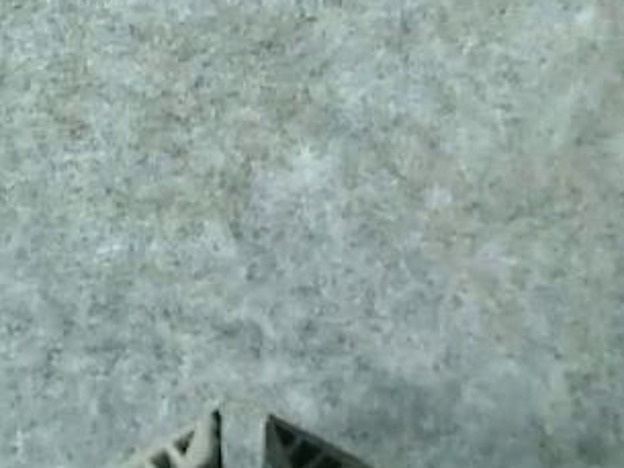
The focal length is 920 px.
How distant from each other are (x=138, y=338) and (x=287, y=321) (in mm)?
29

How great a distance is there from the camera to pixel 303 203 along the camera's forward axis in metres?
0.175

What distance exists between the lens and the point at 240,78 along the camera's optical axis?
0.185 meters

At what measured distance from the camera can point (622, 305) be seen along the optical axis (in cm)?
16.0

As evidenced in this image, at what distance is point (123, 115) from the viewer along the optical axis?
18.7cm

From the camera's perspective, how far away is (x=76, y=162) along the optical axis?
0.610 feet

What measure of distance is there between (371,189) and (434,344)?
3.2 centimetres

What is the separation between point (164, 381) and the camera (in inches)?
6.66

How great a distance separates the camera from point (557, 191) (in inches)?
6.60

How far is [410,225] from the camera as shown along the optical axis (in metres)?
0.170

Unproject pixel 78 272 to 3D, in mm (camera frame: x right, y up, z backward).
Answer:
(-45, -8, -179)

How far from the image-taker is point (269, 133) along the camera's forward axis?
0.593ft

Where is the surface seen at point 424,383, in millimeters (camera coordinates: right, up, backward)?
(20, -26, -161)

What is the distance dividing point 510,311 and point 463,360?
1.2 centimetres

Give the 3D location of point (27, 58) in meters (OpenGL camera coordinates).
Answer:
(-0.059, 0.036, -0.195)

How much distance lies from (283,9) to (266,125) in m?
0.025

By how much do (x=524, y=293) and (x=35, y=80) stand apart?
108 millimetres
